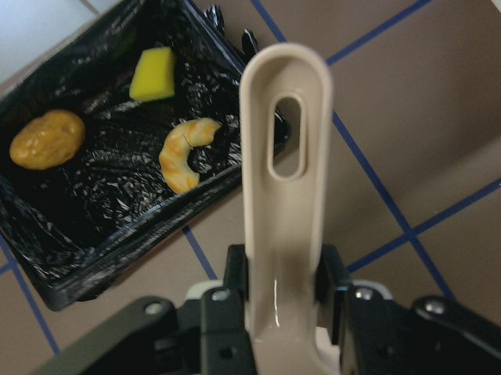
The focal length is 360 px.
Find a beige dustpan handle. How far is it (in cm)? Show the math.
Position in the image: (284, 206)
Opposite edges: (244, 196), (324, 196)
Apparent span = 324 - 244 = 80 px
Actual span: about 3.0 cm
Depth = focal length * actual span / apparent span = 360 * 3.0 / 80 = 13.5 cm
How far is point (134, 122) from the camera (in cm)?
49.2
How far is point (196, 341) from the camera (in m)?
0.11
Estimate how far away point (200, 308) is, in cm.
10.5
